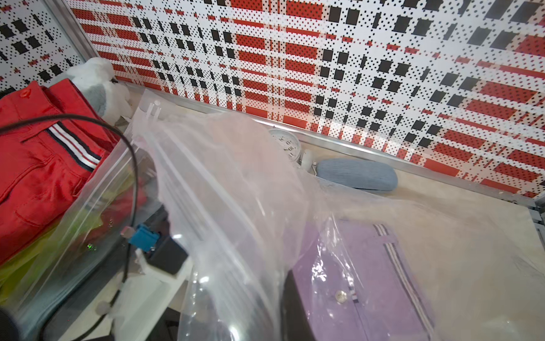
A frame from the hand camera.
The estimated depth of the spot at pixel (518, 307) from the camera is 12.5in.
In camera coordinates, the spot at pixel (348, 150) has a depth of 21.0in.
As for the spot at pixel (494, 238) and the spot at pixel (462, 286), the farther away is the spot at pixel (494, 238).
In camera coordinates, the spot at pixel (506, 95) has a depth of 13.6in.
In this image, the depth of the spot at pixel (342, 53) is roughly 15.6in.
